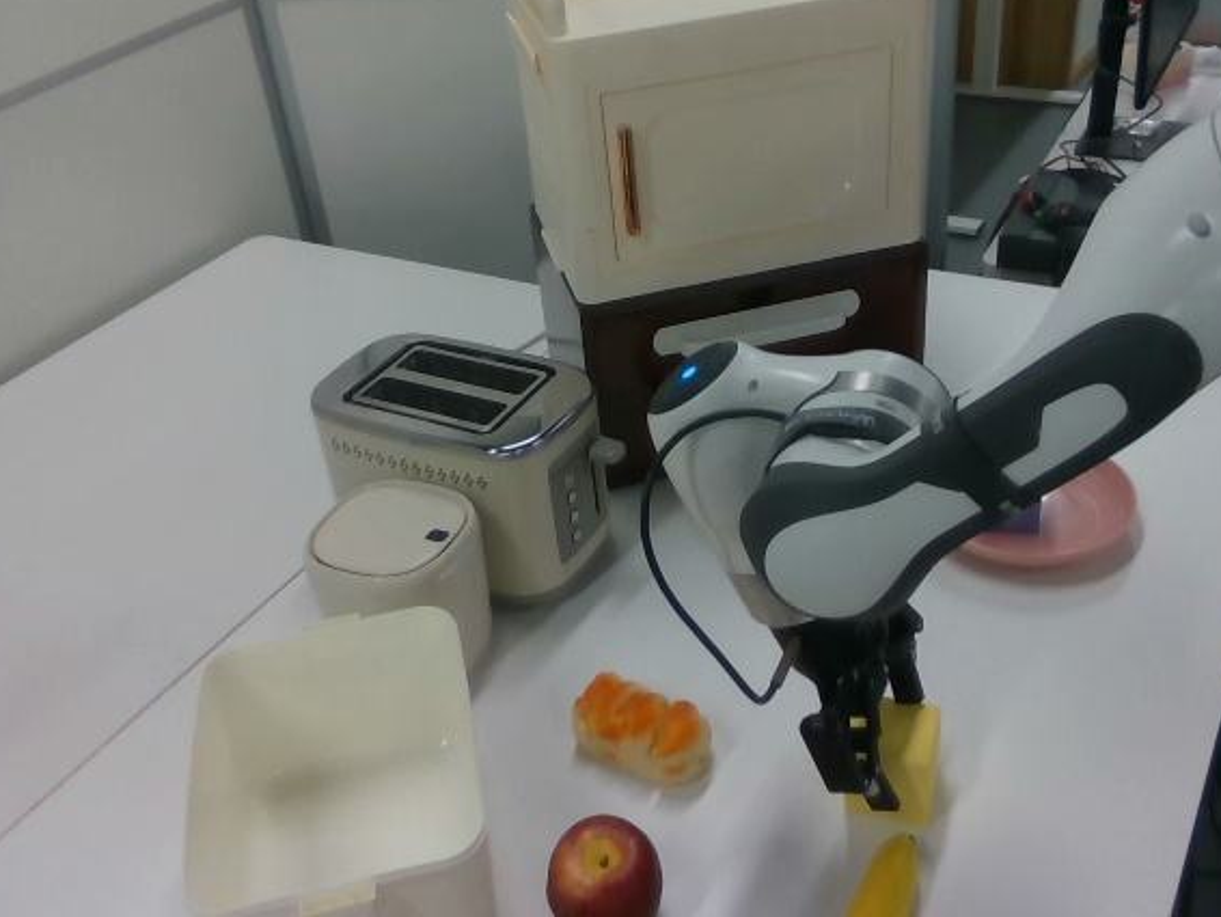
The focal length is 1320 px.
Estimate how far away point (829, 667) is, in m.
0.860
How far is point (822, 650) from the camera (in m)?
0.853
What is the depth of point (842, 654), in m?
0.855
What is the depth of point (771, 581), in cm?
70.9
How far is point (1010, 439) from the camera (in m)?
0.632
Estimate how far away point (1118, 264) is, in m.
0.614
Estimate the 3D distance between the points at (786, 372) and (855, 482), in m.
0.121
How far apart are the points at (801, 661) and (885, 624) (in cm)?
6.2
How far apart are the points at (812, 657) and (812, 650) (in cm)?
0.6
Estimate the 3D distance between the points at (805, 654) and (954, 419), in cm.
26.9
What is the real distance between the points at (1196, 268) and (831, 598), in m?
0.243
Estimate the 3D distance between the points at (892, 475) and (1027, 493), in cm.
6.6
